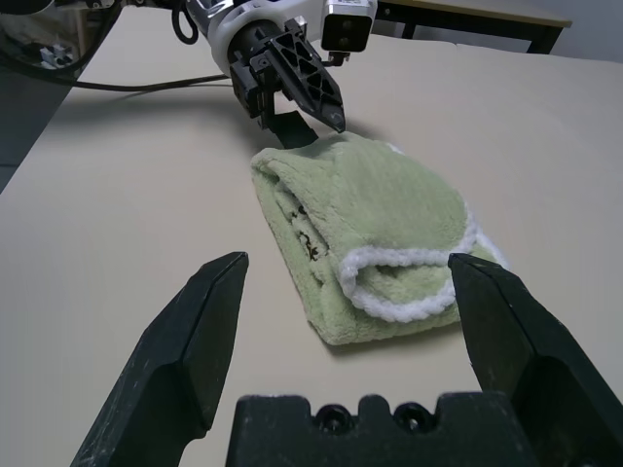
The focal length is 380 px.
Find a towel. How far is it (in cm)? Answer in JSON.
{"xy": [366, 224], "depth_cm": 21.4}
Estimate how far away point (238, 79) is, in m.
0.283
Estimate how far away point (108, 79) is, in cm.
38.4
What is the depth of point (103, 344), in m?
0.183
